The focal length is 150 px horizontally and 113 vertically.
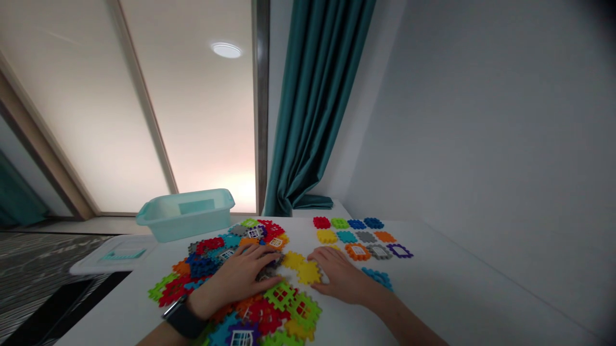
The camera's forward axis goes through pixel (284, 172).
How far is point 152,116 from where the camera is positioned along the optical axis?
100.3 cm

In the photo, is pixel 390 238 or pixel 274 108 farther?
pixel 274 108

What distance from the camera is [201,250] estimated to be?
16.09 inches

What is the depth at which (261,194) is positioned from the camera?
1225 mm

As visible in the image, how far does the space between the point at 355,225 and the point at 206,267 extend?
1.612 ft

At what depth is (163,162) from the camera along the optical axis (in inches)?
48.30

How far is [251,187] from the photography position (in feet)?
4.621

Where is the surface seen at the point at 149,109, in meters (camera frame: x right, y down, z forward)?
(-0.879, -0.550, 0.980)

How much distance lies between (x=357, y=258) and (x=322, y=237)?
0.108 meters

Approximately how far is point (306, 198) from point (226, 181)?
2.400 feet

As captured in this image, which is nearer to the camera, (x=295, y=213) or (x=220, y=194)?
(x=220, y=194)

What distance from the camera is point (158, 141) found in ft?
3.677

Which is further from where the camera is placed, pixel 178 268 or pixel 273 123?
pixel 273 123

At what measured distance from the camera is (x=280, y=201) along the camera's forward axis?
118.5cm

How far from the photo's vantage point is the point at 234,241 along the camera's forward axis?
1.450ft

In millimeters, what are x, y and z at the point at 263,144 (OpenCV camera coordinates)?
(-146, -262, 1060)

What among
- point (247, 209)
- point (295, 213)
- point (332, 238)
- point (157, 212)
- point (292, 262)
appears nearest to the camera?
point (292, 262)

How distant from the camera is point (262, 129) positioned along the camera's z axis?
39.40 inches

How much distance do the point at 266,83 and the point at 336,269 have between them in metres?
1.127

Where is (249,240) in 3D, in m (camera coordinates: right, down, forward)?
(-0.104, 0.265, 0.437)

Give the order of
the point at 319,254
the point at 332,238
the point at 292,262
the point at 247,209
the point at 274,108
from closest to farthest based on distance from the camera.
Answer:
the point at 319,254 < the point at 292,262 < the point at 332,238 < the point at 274,108 < the point at 247,209

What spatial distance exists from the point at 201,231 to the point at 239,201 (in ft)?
3.316

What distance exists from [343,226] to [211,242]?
432mm
